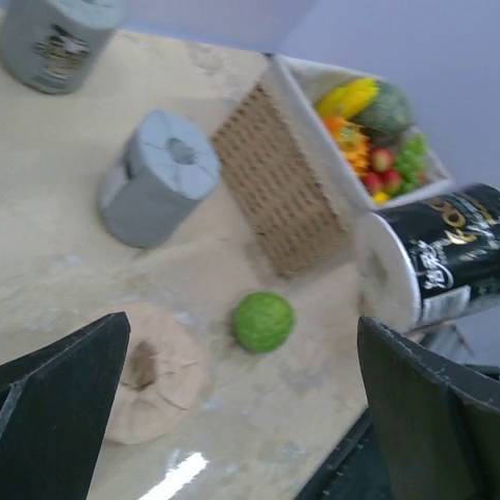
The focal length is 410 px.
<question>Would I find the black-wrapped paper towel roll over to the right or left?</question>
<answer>Right</answer>
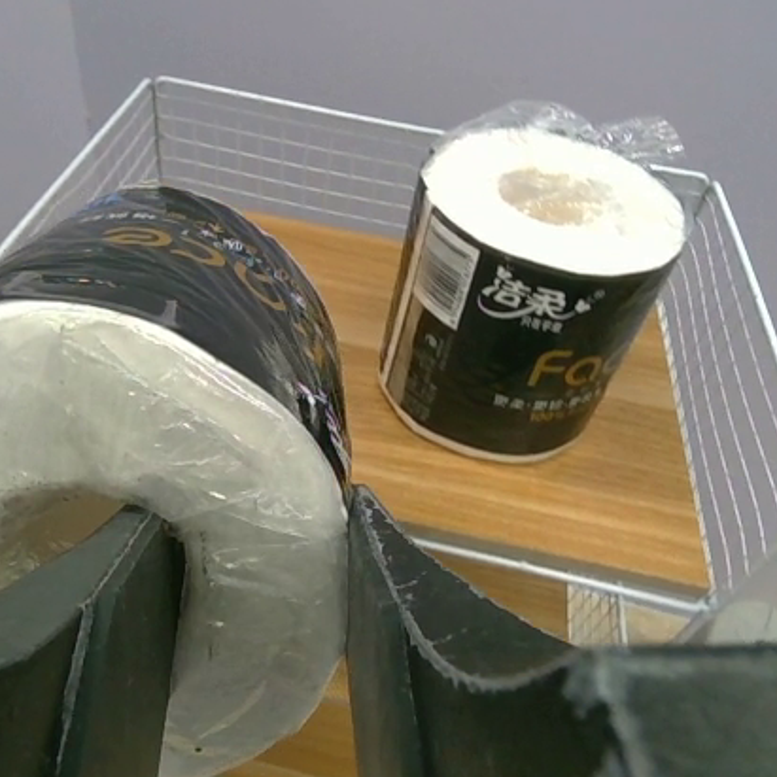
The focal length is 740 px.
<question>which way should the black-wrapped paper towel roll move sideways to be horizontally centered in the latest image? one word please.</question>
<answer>Left</answer>
